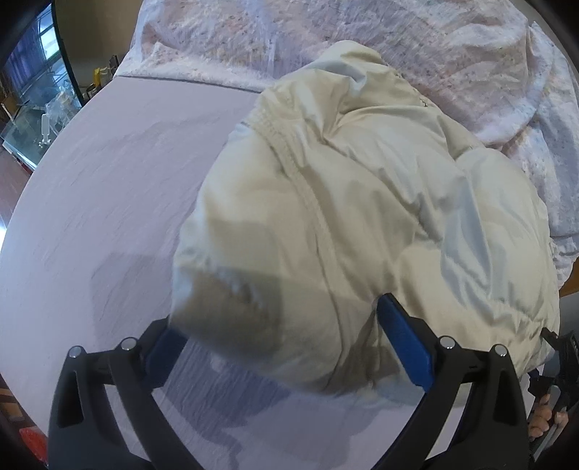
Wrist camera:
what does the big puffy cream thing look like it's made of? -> padded fabric
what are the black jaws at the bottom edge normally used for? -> gripping and picking things up
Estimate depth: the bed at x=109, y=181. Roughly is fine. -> Depth: 144 millimeters.
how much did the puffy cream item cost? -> can't tell from the photo
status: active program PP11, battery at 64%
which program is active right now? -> the active program is PP11.
